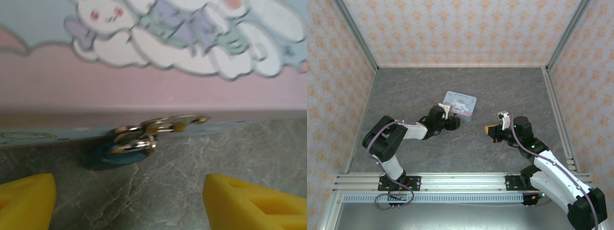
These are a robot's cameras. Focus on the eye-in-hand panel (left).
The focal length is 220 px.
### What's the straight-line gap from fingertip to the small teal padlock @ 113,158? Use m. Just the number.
0.015

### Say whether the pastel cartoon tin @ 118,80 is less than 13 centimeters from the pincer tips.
Yes.

